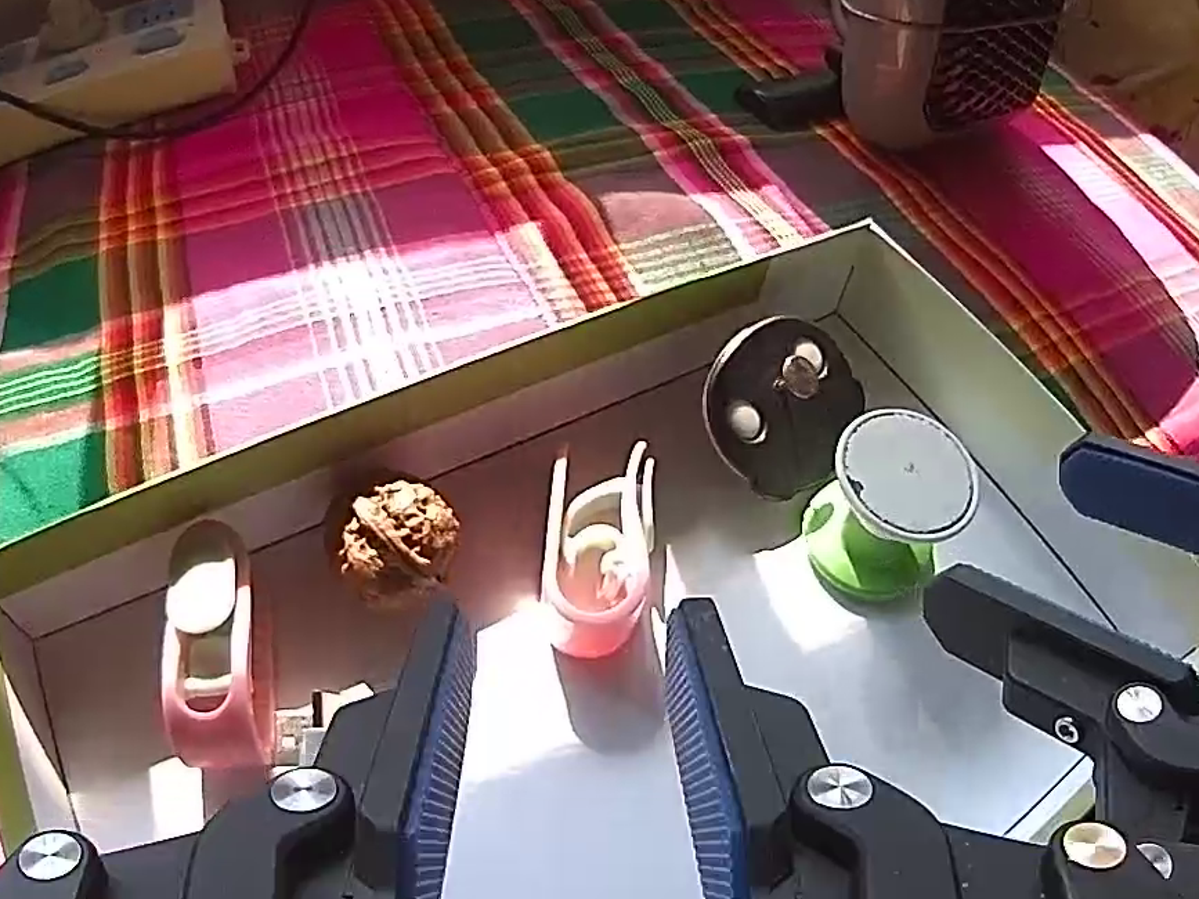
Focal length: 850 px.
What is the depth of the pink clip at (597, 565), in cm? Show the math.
Actual size ≈ 3.8 cm
Opposite edges: (595, 658), (600, 483)
Size in pixels = sqrt((600 - 595)^2 + (658 - 483)^2) = 175 px
Depth = focal length * actual size / size in pixels = 850 * 3.8 / 175 = 18.5 cm
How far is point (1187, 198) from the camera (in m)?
0.329
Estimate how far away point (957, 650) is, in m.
0.139
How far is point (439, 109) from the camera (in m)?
0.315
